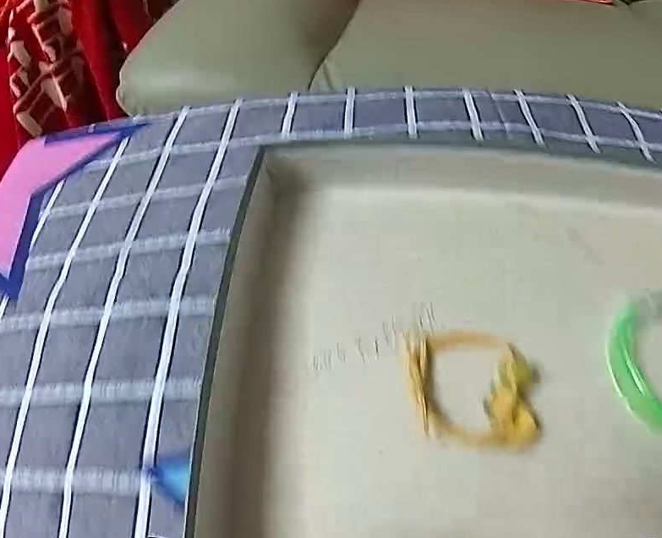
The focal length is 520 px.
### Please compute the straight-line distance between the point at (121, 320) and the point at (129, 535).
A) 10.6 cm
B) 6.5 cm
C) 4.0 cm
A

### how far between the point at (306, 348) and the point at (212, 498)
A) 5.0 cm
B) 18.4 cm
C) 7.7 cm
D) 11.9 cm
C

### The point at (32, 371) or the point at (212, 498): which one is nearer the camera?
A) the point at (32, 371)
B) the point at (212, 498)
B

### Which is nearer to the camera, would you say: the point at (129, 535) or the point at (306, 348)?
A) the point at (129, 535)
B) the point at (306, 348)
A

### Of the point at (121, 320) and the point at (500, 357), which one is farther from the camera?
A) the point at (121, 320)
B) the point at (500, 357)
A

